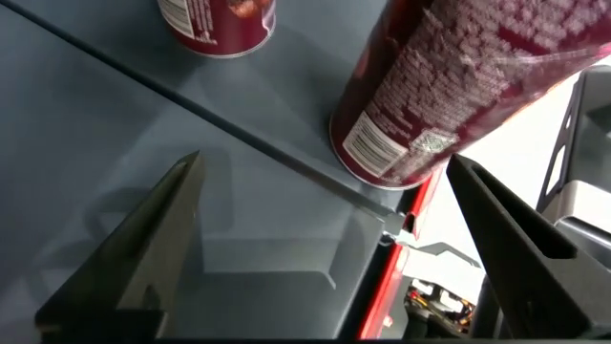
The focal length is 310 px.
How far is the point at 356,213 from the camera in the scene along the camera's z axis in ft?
0.542

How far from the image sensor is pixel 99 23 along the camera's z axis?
0.599 ft

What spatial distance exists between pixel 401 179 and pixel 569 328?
0.092 metres

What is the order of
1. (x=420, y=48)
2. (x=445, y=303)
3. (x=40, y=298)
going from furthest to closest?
(x=445, y=303) → (x=40, y=298) → (x=420, y=48)

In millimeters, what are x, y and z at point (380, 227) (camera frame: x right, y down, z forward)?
(39, 25, 165)

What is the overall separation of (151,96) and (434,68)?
0.146m

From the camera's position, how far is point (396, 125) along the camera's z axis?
120 mm

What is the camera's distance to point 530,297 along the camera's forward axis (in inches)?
3.26

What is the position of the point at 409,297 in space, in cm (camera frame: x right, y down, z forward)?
(30.0, 33.9, 90.9)

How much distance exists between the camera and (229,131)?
17.5 cm

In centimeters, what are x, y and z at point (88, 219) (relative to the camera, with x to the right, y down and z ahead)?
(-10.0, 1.8, 14.6)

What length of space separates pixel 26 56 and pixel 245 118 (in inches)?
4.77

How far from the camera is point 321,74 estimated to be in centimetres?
19.3

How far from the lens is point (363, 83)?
127mm

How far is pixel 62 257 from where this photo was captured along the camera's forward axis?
139mm

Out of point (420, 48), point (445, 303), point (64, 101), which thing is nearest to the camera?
point (420, 48)

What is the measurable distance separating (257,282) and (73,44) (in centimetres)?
16.9

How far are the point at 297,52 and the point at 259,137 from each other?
0.064 m

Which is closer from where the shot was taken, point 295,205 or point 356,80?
point 356,80

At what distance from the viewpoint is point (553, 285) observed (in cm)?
7.5

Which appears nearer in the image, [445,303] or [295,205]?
[295,205]

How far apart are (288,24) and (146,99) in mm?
100
